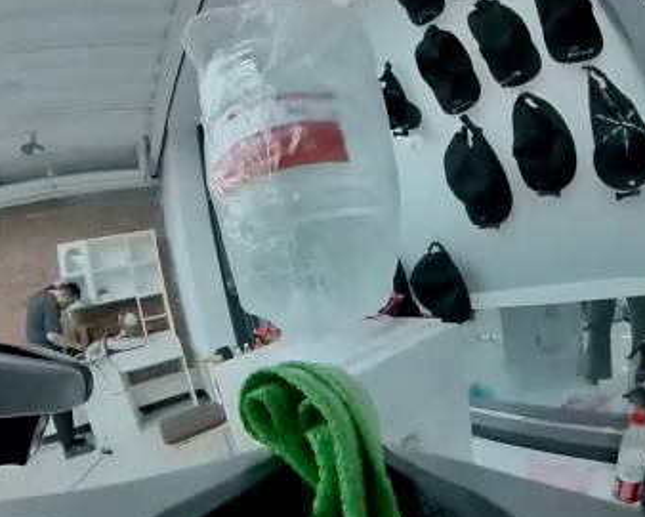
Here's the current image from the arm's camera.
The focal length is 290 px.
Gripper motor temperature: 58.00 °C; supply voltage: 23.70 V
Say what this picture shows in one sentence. A gripper's view of a room shows a green cloth in front of a large clear plastic container, with black caps hanging on a white wall and a person standing at a desk in the background.
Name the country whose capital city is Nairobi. Nairobi is the capital of Kenya.
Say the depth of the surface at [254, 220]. approx. 0.33 metres
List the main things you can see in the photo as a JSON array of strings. ["large clear plastic container", "green cloth", "black caps", "person", "white shelving unit", "white desk", "small bottle with a red label", "brick wall"]
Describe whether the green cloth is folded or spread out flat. The green cloth is folded over and bunched up.
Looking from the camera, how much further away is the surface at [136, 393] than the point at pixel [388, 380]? approx. 2.29 metres
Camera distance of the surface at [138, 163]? approx. 3.08 metres
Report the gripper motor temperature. 58.00 °C
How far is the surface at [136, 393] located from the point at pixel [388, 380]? approx. 3.34 metres
